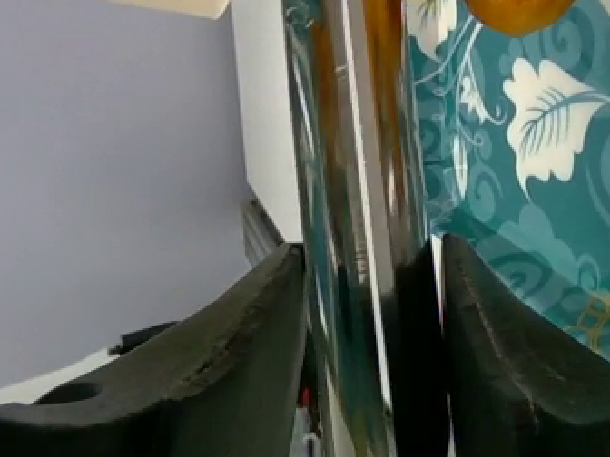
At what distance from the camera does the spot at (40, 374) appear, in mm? 893 millimetres
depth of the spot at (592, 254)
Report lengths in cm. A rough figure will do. 20 centimetres
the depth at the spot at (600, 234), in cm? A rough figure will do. 19 centimetres
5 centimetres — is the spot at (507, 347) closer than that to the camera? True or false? false
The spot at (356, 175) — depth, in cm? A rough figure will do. 12 centimetres
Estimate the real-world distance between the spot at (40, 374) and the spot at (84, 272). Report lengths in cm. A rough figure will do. 13 centimetres
